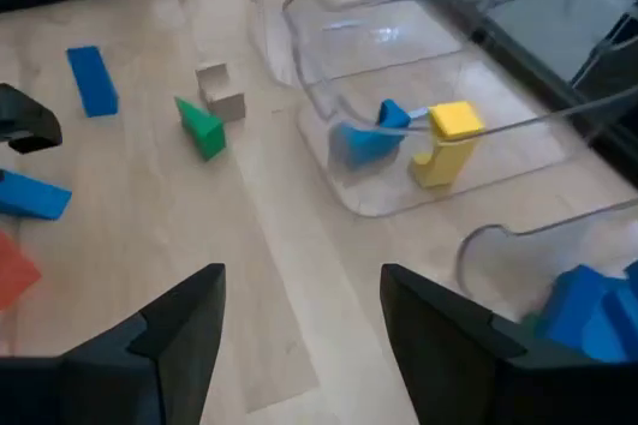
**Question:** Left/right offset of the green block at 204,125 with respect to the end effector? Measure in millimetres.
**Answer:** 65 millimetres to the left.

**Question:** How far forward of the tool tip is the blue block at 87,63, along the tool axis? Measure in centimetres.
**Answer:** Roughly 28.9 centimetres.

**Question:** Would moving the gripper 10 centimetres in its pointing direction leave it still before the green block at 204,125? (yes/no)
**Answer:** Yes.

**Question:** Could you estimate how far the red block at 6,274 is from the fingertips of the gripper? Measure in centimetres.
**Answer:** Roughly 24.6 centimetres.

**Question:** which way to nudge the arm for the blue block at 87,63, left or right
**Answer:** Left.

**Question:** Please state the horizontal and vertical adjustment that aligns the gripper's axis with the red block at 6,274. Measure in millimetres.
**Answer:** 189 millimetres to the left; 79 millimetres down.

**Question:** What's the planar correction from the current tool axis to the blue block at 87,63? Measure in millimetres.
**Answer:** 179 millimetres to the left; 56 millimetres up.

